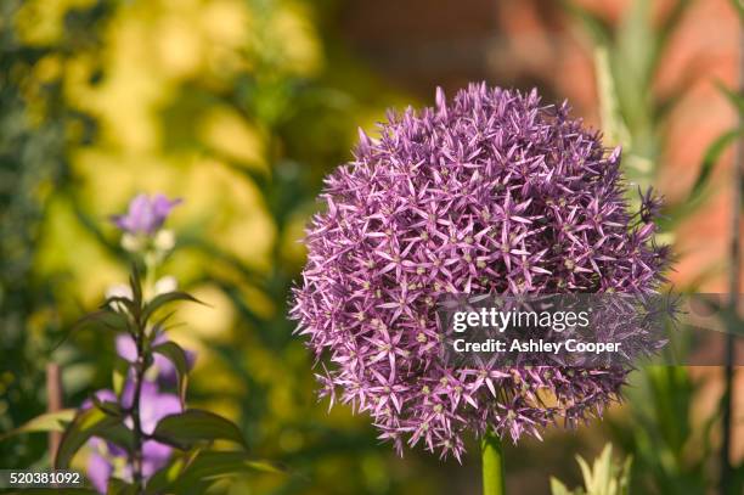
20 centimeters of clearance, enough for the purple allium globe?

Yes.

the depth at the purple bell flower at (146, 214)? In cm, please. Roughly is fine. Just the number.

60

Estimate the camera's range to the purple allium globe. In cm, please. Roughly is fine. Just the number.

43

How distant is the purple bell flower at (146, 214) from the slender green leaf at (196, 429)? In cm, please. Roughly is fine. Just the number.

13

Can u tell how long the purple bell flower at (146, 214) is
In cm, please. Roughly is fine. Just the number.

3

